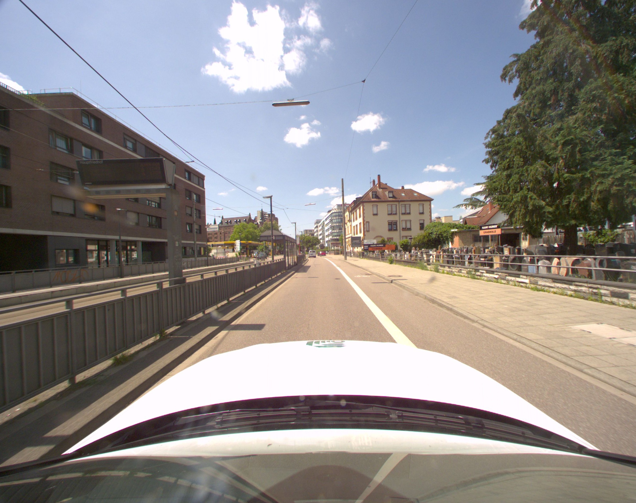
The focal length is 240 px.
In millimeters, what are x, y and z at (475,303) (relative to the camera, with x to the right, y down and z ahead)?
(3923, 1338, 6089)

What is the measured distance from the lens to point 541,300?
5.87 m

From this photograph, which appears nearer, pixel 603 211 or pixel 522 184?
pixel 603 211

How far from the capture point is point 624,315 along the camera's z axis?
175 inches

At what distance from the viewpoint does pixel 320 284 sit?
10609 mm

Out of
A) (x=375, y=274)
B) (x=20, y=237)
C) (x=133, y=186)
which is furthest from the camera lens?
(x=20, y=237)

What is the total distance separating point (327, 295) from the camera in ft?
26.8

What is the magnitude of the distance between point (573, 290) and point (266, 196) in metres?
13.0

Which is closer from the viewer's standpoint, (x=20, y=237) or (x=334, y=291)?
(x=334, y=291)

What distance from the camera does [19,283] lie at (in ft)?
36.0

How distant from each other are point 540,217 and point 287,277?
11.7 m

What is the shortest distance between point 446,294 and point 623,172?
335 inches

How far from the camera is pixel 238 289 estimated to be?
768 centimetres

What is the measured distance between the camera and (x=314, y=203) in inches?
1419

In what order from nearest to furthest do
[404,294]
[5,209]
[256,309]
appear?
[256,309] → [404,294] → [5,209]

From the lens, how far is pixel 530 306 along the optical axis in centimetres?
546

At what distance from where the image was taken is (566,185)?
9.36 metres

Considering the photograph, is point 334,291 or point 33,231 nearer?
point 334,291

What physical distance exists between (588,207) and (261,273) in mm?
12823

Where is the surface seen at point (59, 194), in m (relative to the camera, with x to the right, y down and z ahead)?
(-23.64, -4.91, 21.42)

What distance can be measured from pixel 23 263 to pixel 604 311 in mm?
35118

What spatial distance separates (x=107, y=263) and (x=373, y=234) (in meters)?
42.2

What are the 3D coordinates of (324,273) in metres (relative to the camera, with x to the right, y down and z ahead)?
(0.16, 1.55, 15.92)
